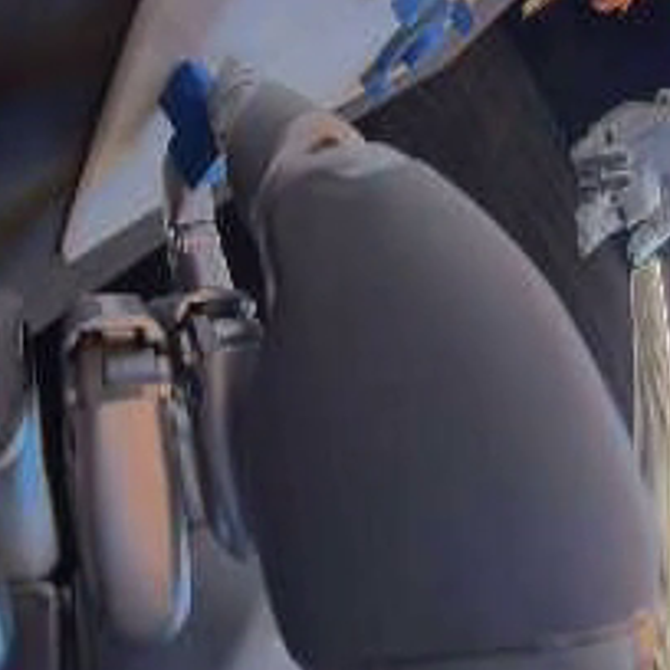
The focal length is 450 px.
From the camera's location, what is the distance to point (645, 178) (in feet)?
1.05

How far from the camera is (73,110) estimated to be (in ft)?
0.32

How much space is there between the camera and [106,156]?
0.11 m

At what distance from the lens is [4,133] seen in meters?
0.08

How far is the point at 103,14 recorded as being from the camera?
76mm

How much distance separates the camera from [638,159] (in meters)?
0.32

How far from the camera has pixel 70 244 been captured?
5.98 inches
